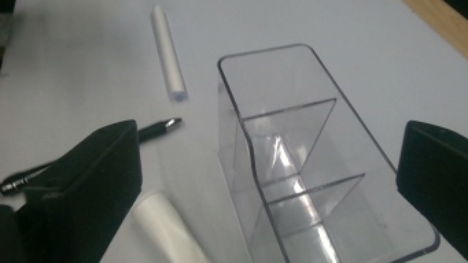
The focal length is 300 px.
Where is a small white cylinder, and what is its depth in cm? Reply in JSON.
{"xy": [155, 215], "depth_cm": 19.5}
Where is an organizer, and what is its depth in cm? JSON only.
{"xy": [331, 226], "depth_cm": 22.1}
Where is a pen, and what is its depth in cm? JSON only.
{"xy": [10, 186], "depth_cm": 21.5}
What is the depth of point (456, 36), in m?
0.408
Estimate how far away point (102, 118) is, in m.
0.268
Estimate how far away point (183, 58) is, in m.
0.323
